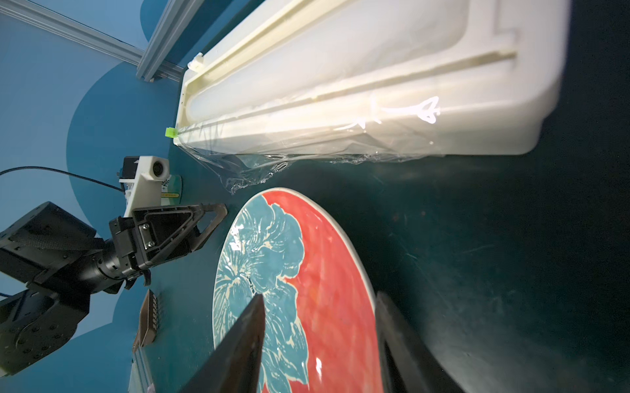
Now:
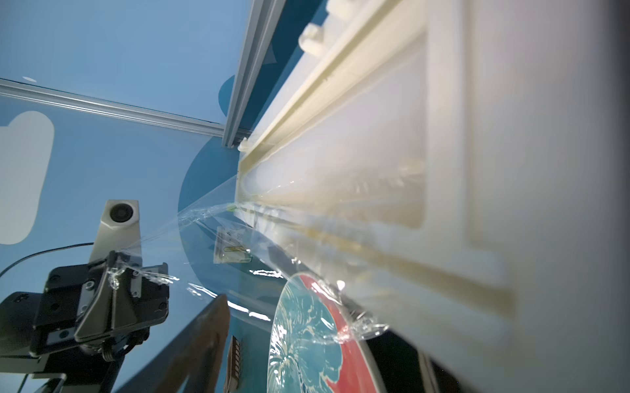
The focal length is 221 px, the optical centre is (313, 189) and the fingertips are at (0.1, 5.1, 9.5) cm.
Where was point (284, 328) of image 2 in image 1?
[235, 253]
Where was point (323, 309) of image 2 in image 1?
[286, 220]
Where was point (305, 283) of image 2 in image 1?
[268, 200]
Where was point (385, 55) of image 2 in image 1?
out of view
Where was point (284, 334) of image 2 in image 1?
[235, 258]
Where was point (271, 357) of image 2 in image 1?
[219, 281]
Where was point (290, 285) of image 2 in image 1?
[248, 208]
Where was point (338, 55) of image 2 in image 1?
out of view
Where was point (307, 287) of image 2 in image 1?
[269, 203]
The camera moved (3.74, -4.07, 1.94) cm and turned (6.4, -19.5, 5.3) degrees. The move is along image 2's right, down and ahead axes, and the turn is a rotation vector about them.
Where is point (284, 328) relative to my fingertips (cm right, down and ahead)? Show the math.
Match in image 1: (235, 253)
Lens distortion: small, but non-square pixels can throw off triangulation
Depth ≈ 23.7 cm
Right of the camera ≈ -3.1 cm
Down from the camera ≈ 13.9 cm
Offset = (right, down, depth) - fingertips = (-3.1, 13.9, 23.7) - (0.1, 5.1, 9.5) = (-3.2, 8.8, 14.2) cm
Would closing now pinch that exact spot? no
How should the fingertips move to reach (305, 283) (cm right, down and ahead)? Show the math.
Match in image 1: (268, 200)
Lens distortion: small, but non-square pixels can throw off triangulation
Depth ≈ 19.9 cm
Right of the camera ≈ -0.7 cm
Down from the camera ≈ 7.9 cm
Offset = (right, down, depth) - fingertips = (-0.7, 7.9, 19.9) - (0.1, 5.1, 9.5) = (-0.8, 2.8, 10.4) cm
Would closing now pinch that exact spot? no
